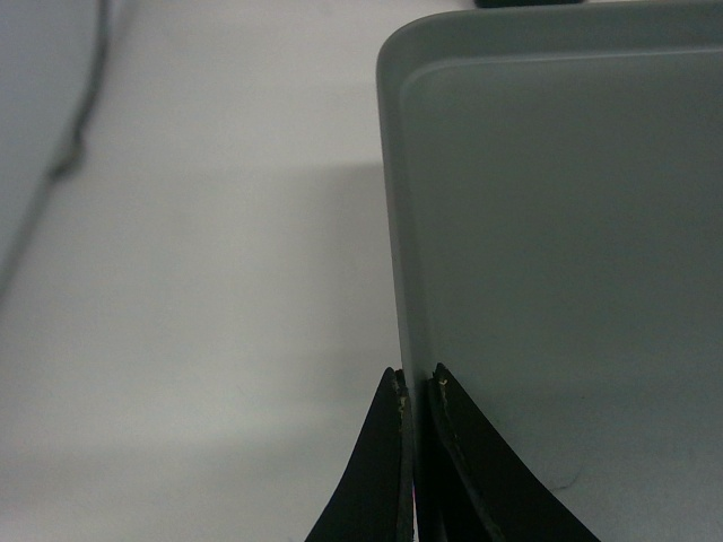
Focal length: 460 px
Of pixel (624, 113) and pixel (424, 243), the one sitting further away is pixel (624, 113).
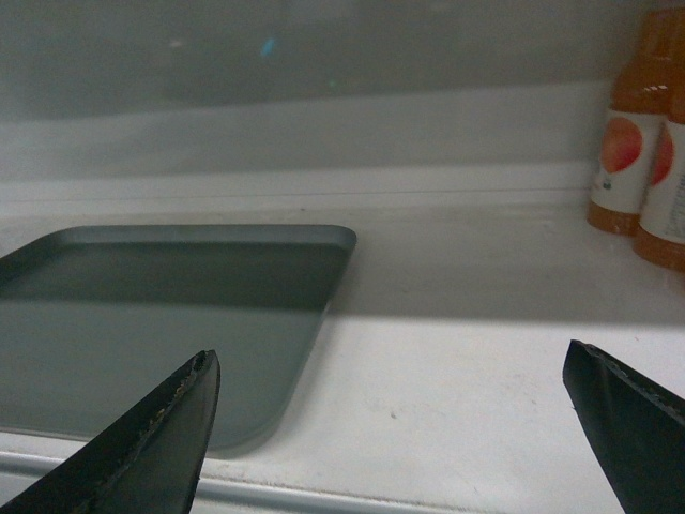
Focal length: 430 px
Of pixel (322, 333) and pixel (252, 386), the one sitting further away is pixel (322, 333).
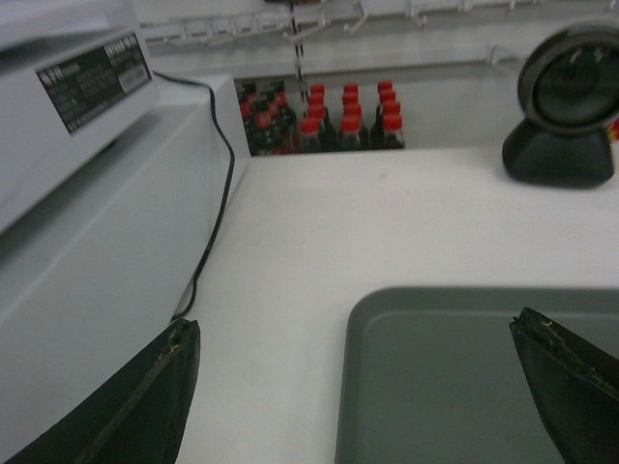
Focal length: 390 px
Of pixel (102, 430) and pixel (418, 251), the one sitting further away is pixel (418, 251).
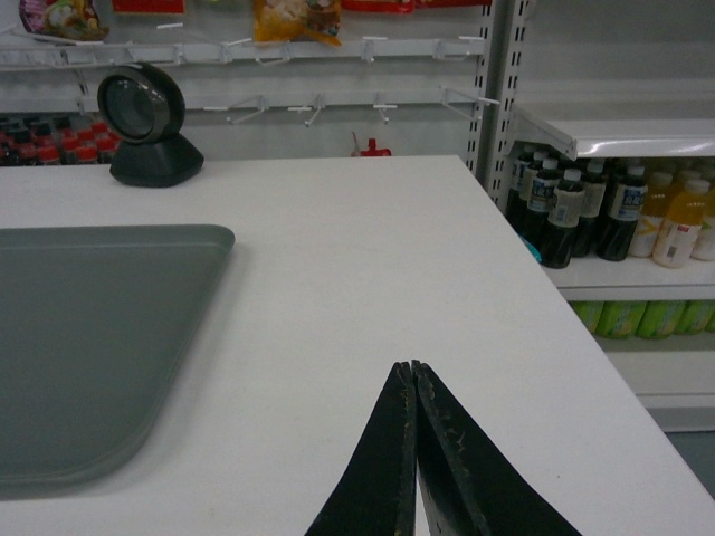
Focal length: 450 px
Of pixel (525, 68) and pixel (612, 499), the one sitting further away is pixel (525, 68).
